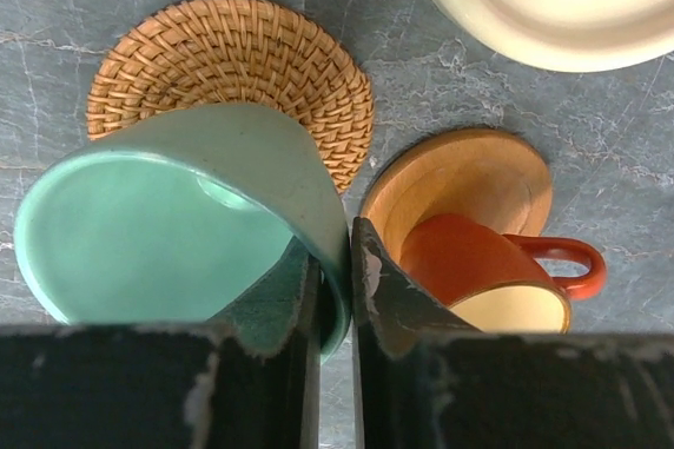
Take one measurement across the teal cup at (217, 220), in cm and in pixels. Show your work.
Actual size ≈ 7.5 cm
Edges: (26, 195), (348, 238)
Apparent size = sqrt((348 - 26)^2 + (238 - 195)^2) = 325 px
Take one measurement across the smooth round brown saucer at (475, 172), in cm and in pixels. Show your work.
Actual size ≈ 8.3 cm
Edges: (363, 205), (548, 174)
Apparent size = sqrt((548 - 363)^2 + (205 - 174)^2) = 188 px
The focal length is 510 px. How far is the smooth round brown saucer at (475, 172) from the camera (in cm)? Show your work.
Distance from the camera = focal length * actual size / apparent size = 510 * 8.3 / 188 = 22.5 cm
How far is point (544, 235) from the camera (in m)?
0.254
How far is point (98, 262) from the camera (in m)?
0.145
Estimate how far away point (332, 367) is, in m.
0.279
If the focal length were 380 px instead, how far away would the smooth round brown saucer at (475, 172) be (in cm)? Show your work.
Distance from the camera = focal length * actual size / apparent size = 380 * 8.3 / 188 = 16.8 cm
